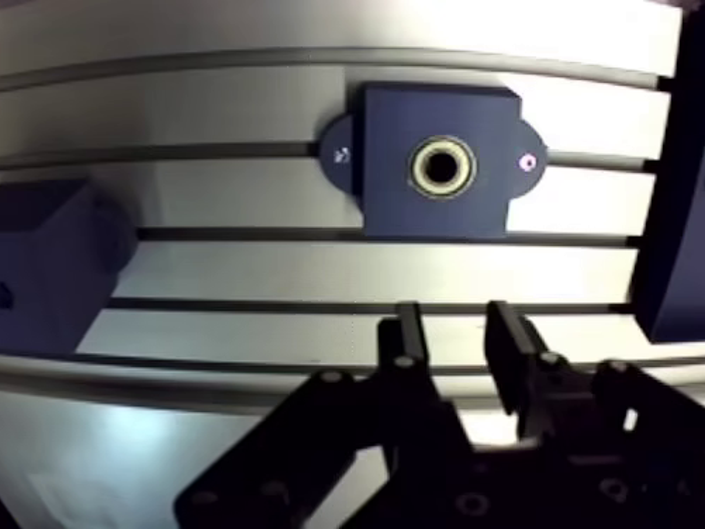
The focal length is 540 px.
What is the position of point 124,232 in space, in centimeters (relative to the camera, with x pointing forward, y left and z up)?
(29.4, 13.2, 1.9)

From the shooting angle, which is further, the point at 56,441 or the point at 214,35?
the point at 56,441

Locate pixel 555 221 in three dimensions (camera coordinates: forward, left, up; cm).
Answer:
(29.5, -11.6, 2.5)

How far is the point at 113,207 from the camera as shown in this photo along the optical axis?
0.954 ft

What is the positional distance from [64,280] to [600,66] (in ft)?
1.01

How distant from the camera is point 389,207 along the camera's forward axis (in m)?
0.27

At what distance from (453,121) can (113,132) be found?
18.2cm

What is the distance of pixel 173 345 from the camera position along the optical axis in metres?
0.34

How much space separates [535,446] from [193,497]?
70mm

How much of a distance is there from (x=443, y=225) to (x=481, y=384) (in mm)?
142

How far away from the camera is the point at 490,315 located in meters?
0.17

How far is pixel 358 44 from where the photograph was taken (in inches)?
9.76

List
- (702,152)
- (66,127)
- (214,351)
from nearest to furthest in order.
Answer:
(702,152) → (66,127) → (214,351)

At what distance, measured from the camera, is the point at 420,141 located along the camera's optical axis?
249 mm

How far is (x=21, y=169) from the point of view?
0.28 metres

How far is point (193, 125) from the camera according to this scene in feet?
0.89

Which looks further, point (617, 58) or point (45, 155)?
point (45, 155)

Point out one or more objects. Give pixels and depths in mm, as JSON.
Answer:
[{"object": "dark blue block", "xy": [24, 268], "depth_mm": 233}, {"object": "dark blue housing", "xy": [398, 197], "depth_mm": 263}, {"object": "table", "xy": [187, 190], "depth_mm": 290}]
